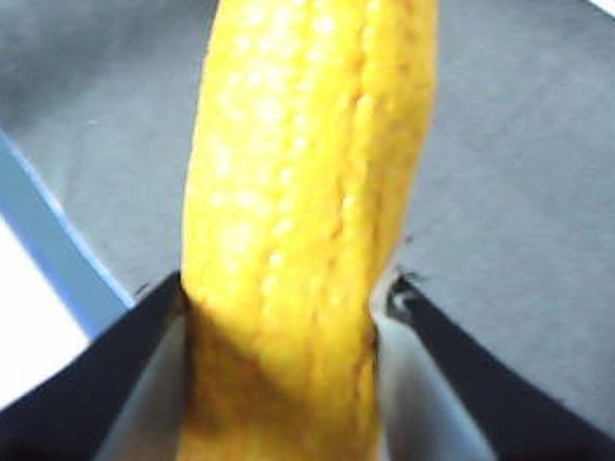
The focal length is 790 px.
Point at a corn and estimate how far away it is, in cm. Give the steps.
Position in the image: (320, 58)
Edge pixels: (188, 172), (404, 203)
Size in pixels = √((404 − 188)² + (203 − 172)²) = 218 px
True size ≈ 3.3 cm
Distance from the camera = focal length × true size ÷ size in pixels = 790 × 3.3 ÷ 218 = 12.0 cm
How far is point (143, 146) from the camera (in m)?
0.449
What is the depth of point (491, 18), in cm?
42.8
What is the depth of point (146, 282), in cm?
41.7
